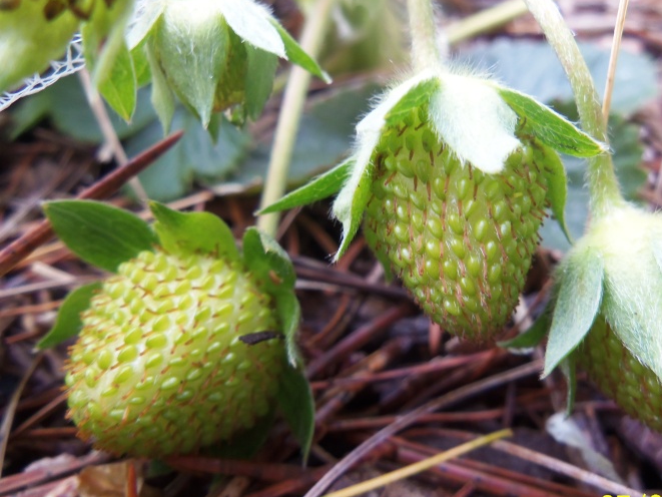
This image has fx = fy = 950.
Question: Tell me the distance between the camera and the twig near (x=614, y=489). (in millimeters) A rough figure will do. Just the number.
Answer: 94

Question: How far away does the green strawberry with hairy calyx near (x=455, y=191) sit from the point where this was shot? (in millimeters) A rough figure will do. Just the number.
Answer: 82

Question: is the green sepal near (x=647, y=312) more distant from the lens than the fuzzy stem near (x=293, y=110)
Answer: No.

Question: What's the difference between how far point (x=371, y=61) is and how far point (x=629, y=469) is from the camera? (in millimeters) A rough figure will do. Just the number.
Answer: 45

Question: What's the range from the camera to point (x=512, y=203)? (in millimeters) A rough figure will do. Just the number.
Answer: 83

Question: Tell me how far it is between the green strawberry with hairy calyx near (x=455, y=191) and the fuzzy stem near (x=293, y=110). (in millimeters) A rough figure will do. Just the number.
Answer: 40

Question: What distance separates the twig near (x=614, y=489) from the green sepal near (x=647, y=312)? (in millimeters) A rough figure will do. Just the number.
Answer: 22

